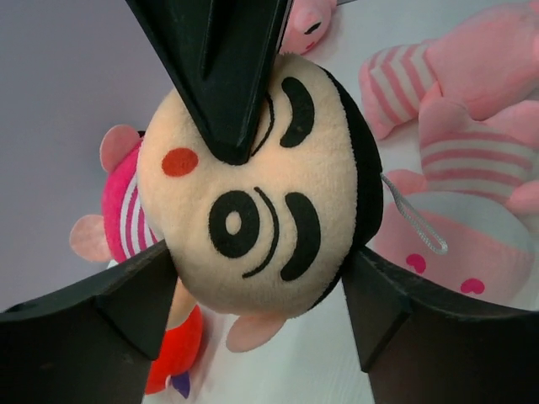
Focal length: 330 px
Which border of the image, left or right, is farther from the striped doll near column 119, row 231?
right

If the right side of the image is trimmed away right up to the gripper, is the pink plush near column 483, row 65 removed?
yes

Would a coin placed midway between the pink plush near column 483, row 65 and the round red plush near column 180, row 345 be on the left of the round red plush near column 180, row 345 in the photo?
no

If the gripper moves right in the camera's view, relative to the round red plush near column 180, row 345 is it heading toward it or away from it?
away from it

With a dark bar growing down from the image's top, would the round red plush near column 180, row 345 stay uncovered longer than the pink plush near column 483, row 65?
yes

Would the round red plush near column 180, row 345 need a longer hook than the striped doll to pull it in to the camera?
yes

